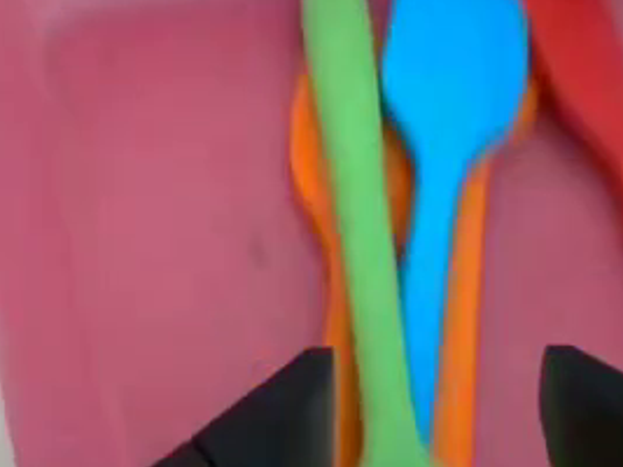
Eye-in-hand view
1. What distance is the point at <341, 10> from the camera at?
[A] 19.7 cm
[B] 36.0 cm
[A]
2. How much deeper does the point at <544, 302> sit in the image than the point at <302, 363>?
[A] 9.1 cm
[B] 38.1 cm
[C] 77.8 cm
[D] 18.6 cm
[A]
3. Report the depth value at the green spatula at <360, 244>.
[A] 34.4 cm
[B] 16.8 cm
[B]
4. ok so the point at <159, 222> and the point at <379, 358>, which one is further away from the camera in this shot
[A] the point at <379, 358>
[B] the point at <159, 222>
[B]
5. what is distance between the green spatula at <360, 244> and the point at <537, 103>
[A] 8.1 cm
[B] 13.9 cm
[C] 2.7 cm
[D] 4.7 cm
[A]
6. In this image, is the point at <484, 12> over 33 cm away from the camera?
[A] Yes
[B] No
[B]
7. At what distance from the camera does the point at <537, 103> appear?
[A] 21.3 cm
[B] 31.6 cm
[A]
8. If I drew a straight line from the point at <484, 12> to the point at <302, 363>, how long would it be?
[A] 14.4 cm
[B] 25.2 cm
[A]
